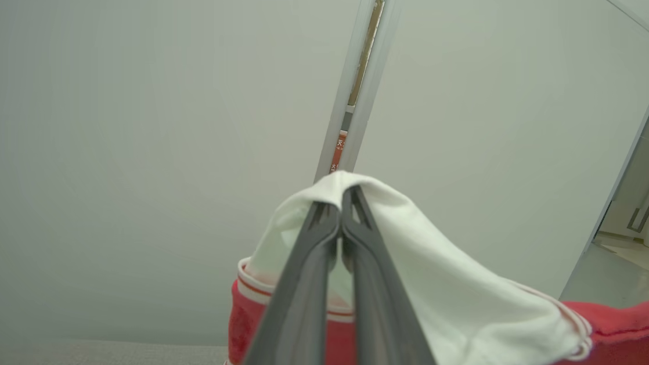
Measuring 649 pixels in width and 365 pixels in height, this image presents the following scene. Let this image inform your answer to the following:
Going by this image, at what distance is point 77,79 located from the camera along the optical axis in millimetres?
501

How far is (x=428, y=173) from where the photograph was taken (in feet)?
2.361

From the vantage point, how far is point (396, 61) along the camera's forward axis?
61.8 centimetres

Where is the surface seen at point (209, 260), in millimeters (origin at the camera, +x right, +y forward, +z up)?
(-264, 663, -180)

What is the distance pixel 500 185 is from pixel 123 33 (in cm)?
95.2

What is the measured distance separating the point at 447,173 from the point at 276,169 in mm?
442

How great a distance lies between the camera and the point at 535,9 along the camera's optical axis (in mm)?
657

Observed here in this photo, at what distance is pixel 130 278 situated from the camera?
63.3 cm

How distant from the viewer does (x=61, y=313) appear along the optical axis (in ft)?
2.029

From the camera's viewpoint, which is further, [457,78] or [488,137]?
[488,137]

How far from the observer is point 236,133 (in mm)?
595

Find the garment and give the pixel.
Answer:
[451,303]

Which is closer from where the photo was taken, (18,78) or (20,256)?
(18,78)

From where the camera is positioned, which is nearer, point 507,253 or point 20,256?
point 20,256

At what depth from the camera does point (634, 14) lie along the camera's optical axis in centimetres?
75.6

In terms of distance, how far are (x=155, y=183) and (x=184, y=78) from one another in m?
0.224

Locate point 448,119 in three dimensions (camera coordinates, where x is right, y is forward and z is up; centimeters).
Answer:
(30.8, 68.9, 15.8)

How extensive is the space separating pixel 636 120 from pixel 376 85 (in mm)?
923
